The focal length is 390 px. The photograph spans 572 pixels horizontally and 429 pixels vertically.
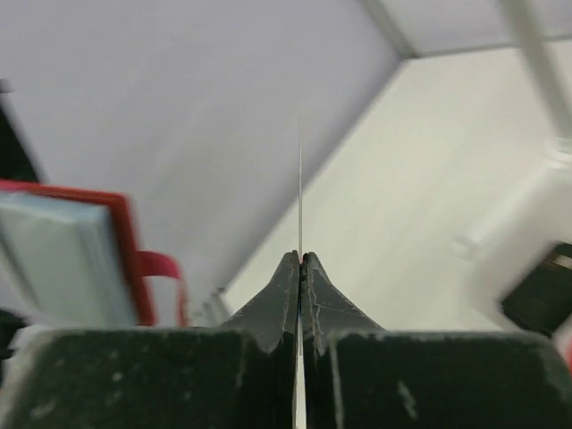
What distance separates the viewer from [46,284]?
0.769ft

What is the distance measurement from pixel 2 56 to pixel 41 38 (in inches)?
2.66

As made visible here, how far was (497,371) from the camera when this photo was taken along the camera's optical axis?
0.102 ft

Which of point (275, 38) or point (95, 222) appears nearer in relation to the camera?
point (95, 222)

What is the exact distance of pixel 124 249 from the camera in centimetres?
21.5

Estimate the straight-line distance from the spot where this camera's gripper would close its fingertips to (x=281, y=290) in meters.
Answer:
0.05

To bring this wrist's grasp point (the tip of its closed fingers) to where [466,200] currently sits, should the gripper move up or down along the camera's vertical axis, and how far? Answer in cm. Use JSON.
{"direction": "up", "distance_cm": 3.7}

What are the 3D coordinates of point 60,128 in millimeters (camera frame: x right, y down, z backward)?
(-408, -156, -716)

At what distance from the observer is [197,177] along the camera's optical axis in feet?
2.72

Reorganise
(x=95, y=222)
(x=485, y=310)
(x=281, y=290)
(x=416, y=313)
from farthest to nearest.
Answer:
(x=416, y=313), (x=485, y=310), (x=95, y=222), (x=281, y=290)

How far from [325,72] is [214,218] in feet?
1.34

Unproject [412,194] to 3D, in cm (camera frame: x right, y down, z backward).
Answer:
(20.5, -3.3, -61.6)

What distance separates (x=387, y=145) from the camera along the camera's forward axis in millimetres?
750

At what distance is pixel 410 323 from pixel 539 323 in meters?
0.15

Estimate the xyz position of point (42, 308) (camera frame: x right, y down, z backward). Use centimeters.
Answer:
(-15.5, 6.0, -25.3)

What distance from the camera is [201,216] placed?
0.85 metres

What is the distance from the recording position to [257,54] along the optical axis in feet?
2.63

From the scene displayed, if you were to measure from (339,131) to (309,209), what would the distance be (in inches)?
8.80

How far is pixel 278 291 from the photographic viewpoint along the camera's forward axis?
102mm

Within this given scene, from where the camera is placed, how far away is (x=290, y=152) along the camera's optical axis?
34.95 inches

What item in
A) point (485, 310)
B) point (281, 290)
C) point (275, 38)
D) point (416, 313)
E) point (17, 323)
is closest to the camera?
point (281, 290)

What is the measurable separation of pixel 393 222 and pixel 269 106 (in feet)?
1.31

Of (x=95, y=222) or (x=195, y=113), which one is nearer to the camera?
(x=95, y=222)

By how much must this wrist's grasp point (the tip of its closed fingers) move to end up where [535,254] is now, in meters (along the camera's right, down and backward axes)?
(0.269, 0.026, -0.260)

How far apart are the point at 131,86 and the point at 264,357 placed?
0.80 meters

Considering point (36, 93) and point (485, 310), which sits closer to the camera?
point (485, 310)

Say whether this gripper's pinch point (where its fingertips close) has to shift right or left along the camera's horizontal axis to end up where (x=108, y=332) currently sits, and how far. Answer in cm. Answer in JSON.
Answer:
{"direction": "left", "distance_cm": 2.2}
